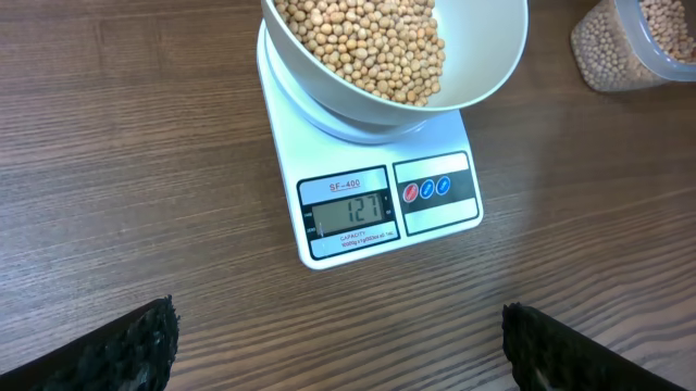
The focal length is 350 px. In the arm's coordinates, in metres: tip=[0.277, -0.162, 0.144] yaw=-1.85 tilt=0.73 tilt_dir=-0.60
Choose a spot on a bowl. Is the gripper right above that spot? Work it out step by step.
Bowl: pixel (485, 75)
Where the gripper would land: (285, 295)
Gap right in the picture: about 0.108 m
Gap up in the picture: about 0.135 m
Picture right, in the arm's axes = (cos(yaw), sin(yaw)) = (cos(-1.85), sin(-1.85)) = (-0.276, -0.961)
Picture up, in the arm's axes = (-sin(yaw), cos(yaw)) = (0.961, -0.276)
Move = gap right * picture right + gap up * picture up = 0.108 * (-0.276, -0.961) + 0.135 * (0.961, -0.276) = (0.100, -0.141) m
New position = tip + move = (0.277, -0.162) + (0.100, -0.141) = (0.377, -0.303) m
Distance to move = sqrt(0.100^2 + (-0.141)^2) = 0.173 m
Lined up (within 0.02 m)? 0.173 >= 0.02, so no
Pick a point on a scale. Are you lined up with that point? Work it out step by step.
Scale: pixel (380, 206)
Where the gripper would land: (285, 295)
Gap right in the picture: about 0.063 m
Gap up in the picture: about 0.063 m
Picture right, in the arm's axes = (cos(yaw), sin(yaw)) = (cos(-1.85), sin(-1.85)) = (-0.276, -0.961)
Picture up, in the arm's axes = (-sin(yaw), cos(yaw)) = (0.961, -0.276)
Move = gap right * picture right + gap up * picture up = 0.063 * (-0.276, -0.961) + 0.063 * (0.961, -0.276) = (0.043, -0.078) m
New position = tip + move = (0.277, -0.162) + (0.043, -0.078) = (0.320, -0.240) m
Distance to move = sqrt(0.043^2 + (-0.078)^2) = 0.089 m
Lined up (within 0.02 m)? 0.089 >= 0.02, so no
